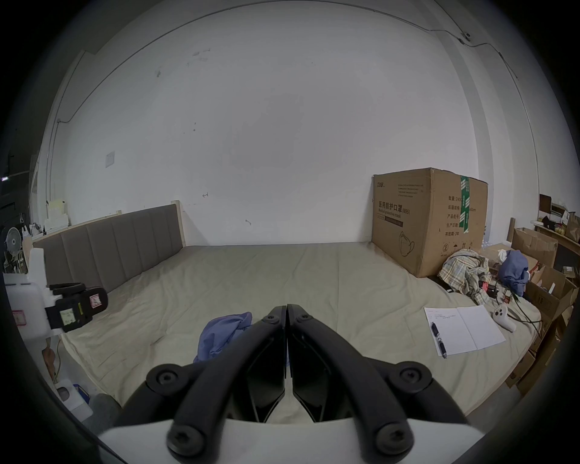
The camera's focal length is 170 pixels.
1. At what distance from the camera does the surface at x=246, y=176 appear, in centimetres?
116.6 centimetres.
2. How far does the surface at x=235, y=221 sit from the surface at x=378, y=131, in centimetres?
It's about 128.1 centimetres.
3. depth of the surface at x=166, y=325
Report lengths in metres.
About 0.406 metres from the camera.
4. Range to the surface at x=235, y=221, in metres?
The depth is 1.246 metres.
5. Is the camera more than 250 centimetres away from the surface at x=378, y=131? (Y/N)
N
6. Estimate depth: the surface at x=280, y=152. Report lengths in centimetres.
111.5 centimetres or so.
